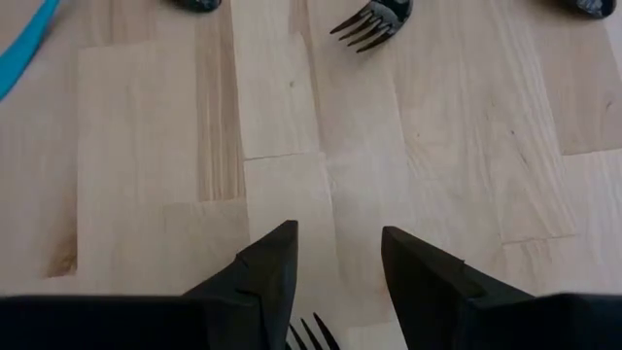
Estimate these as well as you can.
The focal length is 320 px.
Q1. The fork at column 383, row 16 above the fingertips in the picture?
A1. yes

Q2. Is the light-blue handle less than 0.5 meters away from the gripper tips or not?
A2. yes

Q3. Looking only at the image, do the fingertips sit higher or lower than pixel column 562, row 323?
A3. higher

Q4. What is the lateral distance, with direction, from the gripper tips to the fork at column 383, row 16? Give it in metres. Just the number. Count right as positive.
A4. 0.031

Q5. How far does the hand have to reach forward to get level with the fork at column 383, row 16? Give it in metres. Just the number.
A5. 0.113

